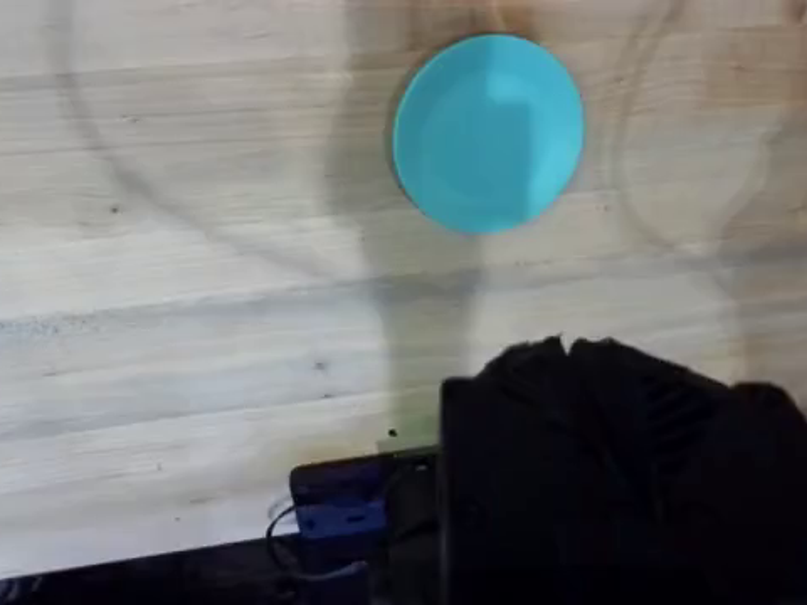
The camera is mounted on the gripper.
Prompt: Find the depth of the turquoise plate. Report lengths in cm. Number only.
Response: 36.2

Prompt: Let's figure out how wide the turquoise plate is. Report lengths in cm. Number only.
Response: 11.5

